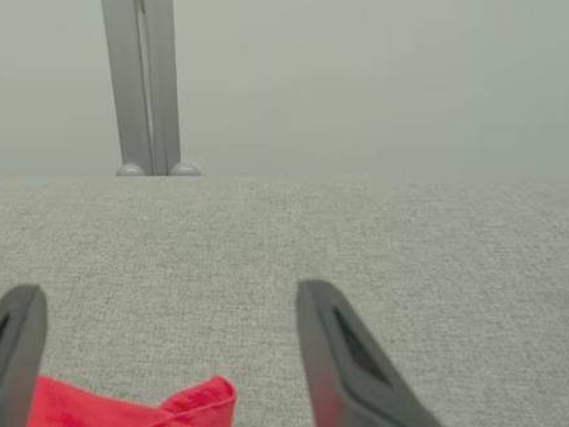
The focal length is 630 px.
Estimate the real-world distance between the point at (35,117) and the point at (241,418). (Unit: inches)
23.7

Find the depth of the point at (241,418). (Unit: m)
0.257

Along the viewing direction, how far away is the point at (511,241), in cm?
39.2

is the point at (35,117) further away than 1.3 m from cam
no

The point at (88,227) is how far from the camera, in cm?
38.3

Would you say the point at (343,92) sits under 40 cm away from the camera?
no

